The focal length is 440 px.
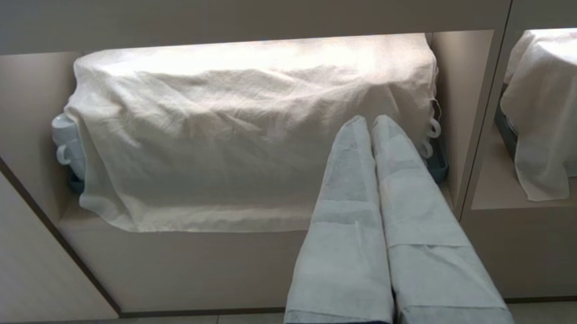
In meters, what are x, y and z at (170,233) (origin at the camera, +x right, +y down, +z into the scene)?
(-0.235, 0.144, 0.913)

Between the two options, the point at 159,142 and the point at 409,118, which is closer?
the point at 409,118

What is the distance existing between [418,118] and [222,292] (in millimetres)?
640

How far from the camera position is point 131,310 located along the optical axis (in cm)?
117.6

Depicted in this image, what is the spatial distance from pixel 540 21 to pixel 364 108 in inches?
12.91

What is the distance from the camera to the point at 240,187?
2.957 feet

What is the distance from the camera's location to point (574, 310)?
1054 millimetres

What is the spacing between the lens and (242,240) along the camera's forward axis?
0.94 meters

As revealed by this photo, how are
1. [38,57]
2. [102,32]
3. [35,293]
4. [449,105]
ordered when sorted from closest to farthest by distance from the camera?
[102,32] < [449,105] < [38,57] < [35,293]

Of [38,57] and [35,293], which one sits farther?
[35,293]

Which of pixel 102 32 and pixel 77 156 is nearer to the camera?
pixel 102 32

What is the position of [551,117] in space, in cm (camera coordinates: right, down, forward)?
(51.7, -8.8, 80.0)

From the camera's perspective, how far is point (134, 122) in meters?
0.88

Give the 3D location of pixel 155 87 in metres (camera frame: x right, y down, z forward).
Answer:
(-0.262, -0.151, 0.900)

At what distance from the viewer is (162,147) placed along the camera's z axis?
0.89 metres

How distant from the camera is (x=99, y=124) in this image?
885 millimetres

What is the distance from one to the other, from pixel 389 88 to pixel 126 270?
0.72 m

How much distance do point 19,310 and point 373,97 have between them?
3.403 ft

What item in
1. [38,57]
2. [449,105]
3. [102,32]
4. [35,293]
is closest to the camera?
[102,32]

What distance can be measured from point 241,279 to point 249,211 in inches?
9.24

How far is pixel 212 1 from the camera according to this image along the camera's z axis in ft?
1.85

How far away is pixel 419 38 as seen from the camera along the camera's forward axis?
0.87 metres

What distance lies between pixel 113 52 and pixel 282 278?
622mm
